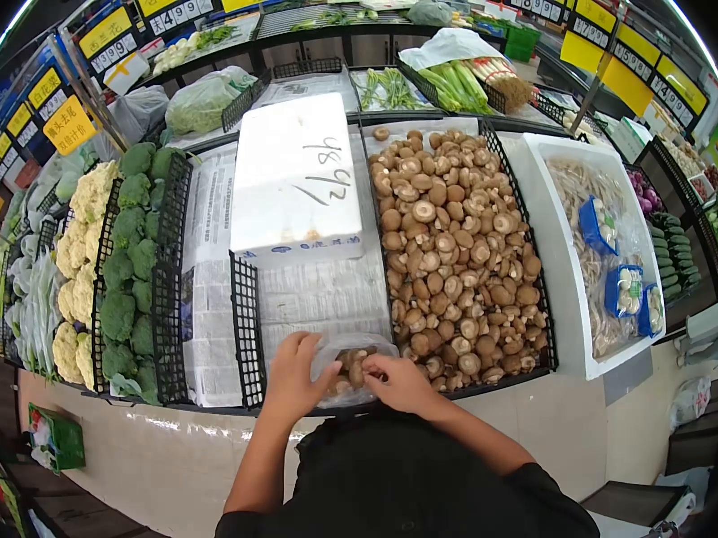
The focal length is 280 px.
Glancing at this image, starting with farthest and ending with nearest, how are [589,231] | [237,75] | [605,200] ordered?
[237,75] > [605,200] > [589,231]

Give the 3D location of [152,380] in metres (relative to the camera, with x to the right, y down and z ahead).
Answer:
(-0.509, 0.274, 0.499)

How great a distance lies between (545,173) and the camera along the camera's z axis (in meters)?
0.514

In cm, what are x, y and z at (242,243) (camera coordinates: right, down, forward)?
(-23.6, -5.4, 52.4)

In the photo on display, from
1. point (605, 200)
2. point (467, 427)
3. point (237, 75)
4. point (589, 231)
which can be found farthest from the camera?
point (237, 75)

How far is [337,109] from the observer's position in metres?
0.596

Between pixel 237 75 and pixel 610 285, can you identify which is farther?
pixel 237 75

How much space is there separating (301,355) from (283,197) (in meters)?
0.326

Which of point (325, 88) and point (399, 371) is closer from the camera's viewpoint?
point (399, 371)

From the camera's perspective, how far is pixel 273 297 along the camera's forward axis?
0.666 metres

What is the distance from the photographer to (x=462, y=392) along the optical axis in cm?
54.2

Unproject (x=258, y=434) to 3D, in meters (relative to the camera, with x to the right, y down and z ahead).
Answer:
(-0.139, 0.232, 0.319)

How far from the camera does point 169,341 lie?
587 millimetres

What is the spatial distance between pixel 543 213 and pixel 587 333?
0.293 meters

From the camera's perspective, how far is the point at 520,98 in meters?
0.840

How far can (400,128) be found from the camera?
79.6cm

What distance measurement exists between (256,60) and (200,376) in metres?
2.933

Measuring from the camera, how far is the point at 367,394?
1.512 ft

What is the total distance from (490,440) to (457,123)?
0.856m

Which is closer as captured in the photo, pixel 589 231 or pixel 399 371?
pixel 399 371

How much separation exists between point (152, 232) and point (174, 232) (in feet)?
0.250

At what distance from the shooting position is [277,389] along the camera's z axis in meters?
0.351

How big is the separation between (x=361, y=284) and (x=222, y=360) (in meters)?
0.389
